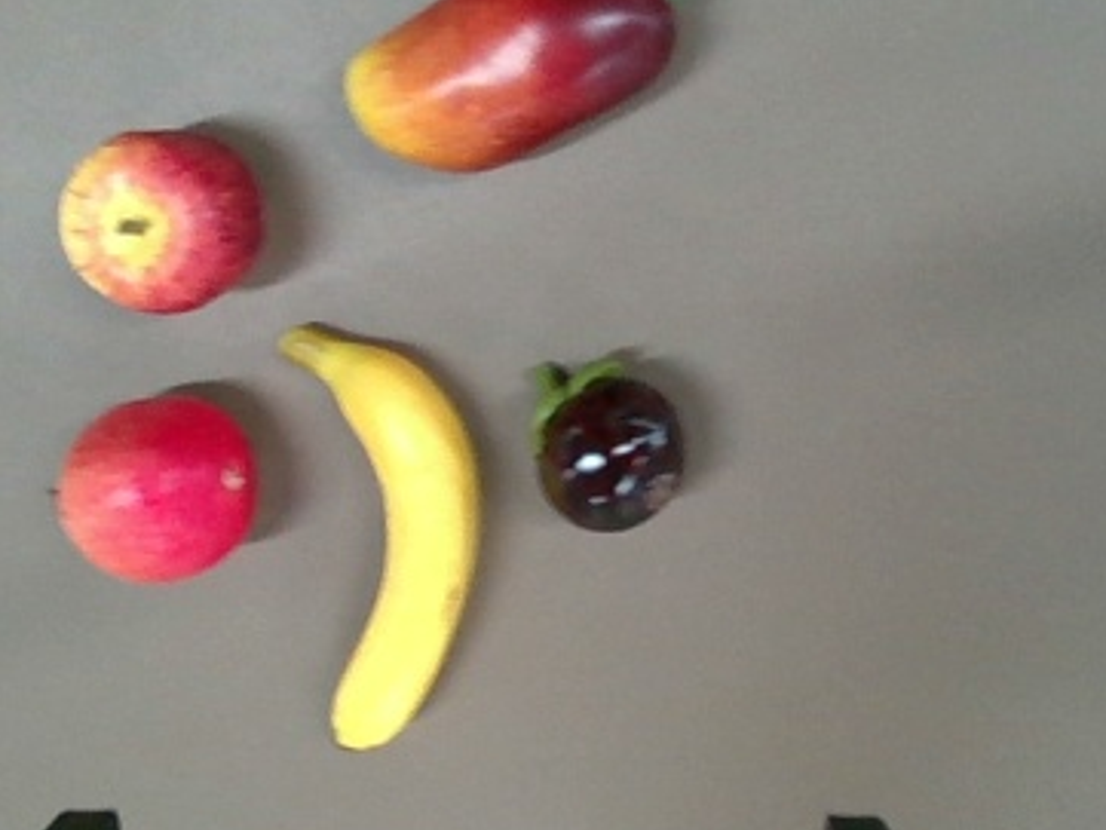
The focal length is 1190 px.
Question: What's the distance between the yellow banana at [402, 418] and the red apple at [157, 479]?
[A] 0.069 metres
[B] 0.098 metres
Answer: B

Question: teleop here, will the red apple at [157, 479] fit between the pads at 0.2 metres open?
[A] Yes
[B] No
Answer: A

Question: Teleop here, how wide is the dark glossy cherry-like fruit at [608, 430] so I can set the jaws?
[A] 0.122 metres
[B] 0.057 metres
Answer: B

